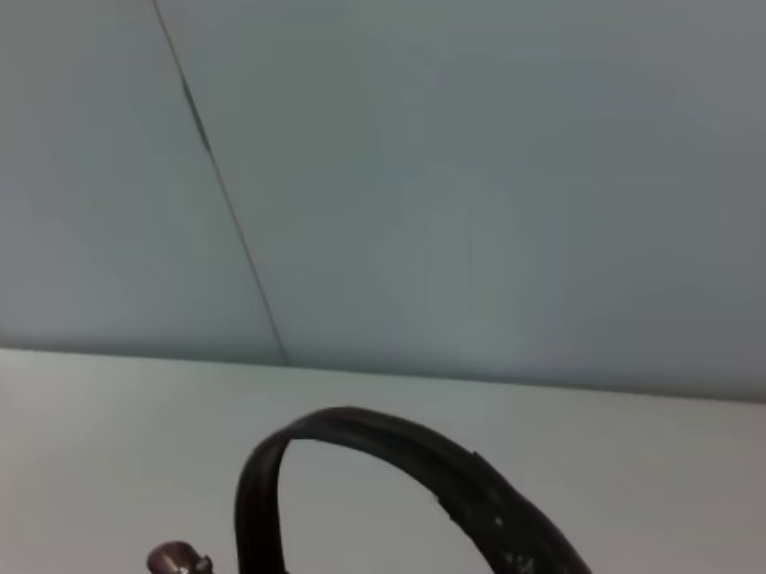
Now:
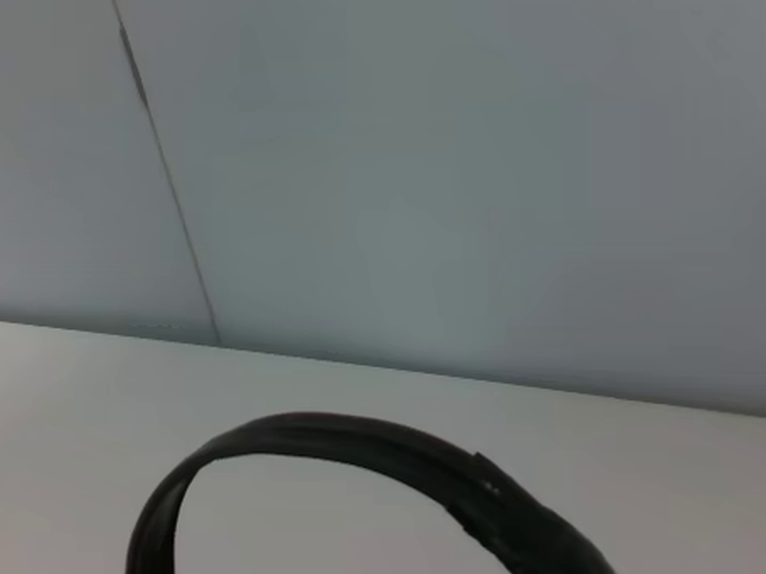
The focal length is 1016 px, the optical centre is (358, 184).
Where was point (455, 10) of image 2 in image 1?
[481, 49]
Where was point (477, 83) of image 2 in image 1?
[505, 113]
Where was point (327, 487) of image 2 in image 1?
[389, 488]
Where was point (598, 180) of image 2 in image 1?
[621, 196]
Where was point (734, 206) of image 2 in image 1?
[747, 214]
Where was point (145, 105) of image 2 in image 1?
[205, 146]
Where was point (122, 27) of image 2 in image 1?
[181, 78]
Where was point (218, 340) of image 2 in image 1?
[282, 361]
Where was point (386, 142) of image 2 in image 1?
[426, 170]
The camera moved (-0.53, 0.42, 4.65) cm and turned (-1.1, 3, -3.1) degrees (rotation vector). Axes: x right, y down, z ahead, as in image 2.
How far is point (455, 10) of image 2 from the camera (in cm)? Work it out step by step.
Same point in image 1: (481, 49)
Lens distortion: small
Corrected for the turn = (481, 49) rotated by (1.1, -3, 3.1) degrees = (435, 35)
Disparity in y = 35 - 10 = 25 px
Pixels from centre = 35 - 184 = -149 px
Depth = (focal length · move down - pixels from centre · move ahead) / disparity = (1016 · 0.42 - (-149) · 4.65) / 25 = (426.72 - (-692.85)) / 25 = 1119.57 / 25 = 44.8 cm
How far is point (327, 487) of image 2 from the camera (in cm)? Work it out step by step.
Same point in image 1: (389, 488)
Lens distortion: small
Corrected for the turn = (389, 488) rotated by (1.1, -3, 3.1) degrees = (320, 467)
Disparity in y = 467 - 487 = -20 px
Pixels from centre = 467 - 184 = 283 px
Depth = (focal length · move down - pixels from centre · move ahead) / disparity = (1016 · 0.42 - 283 · 4.65) / (-20) = (426.72 - 1315.95) / (-20) = -889.23 / (-20) = 44.5 cm
